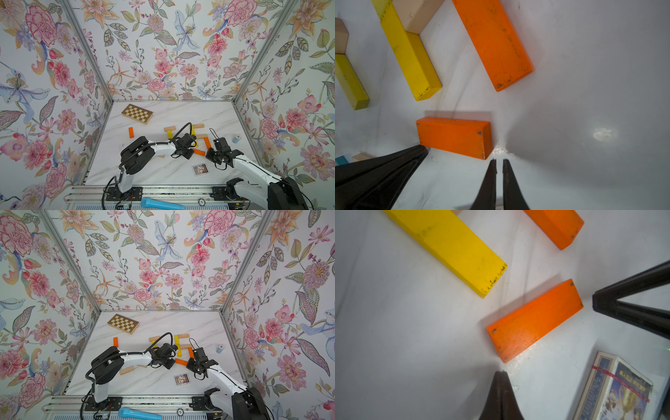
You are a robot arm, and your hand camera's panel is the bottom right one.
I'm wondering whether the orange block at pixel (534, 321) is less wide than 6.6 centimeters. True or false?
True.

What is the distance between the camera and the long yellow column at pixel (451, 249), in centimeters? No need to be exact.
8 centimeters.

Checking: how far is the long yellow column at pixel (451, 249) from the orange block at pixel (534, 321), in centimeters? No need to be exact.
8 centimeters.

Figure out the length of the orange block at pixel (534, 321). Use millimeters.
85 millimeters.

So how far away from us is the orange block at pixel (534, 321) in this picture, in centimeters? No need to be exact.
9 centimeters.

